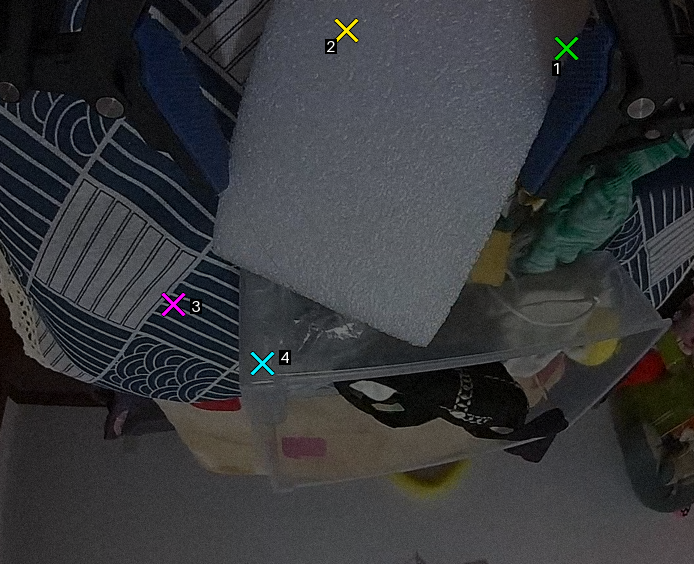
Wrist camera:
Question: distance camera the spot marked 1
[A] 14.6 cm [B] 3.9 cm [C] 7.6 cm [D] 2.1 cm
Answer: [C]

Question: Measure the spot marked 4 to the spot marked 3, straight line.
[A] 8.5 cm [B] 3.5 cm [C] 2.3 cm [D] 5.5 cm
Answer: [A]

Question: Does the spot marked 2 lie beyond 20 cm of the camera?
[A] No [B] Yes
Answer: [A]

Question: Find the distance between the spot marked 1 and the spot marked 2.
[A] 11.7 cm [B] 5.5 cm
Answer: [B]

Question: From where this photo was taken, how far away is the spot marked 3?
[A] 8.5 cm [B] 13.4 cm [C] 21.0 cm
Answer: [C]

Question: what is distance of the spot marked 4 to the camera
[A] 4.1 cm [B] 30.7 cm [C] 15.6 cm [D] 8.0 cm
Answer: [C]

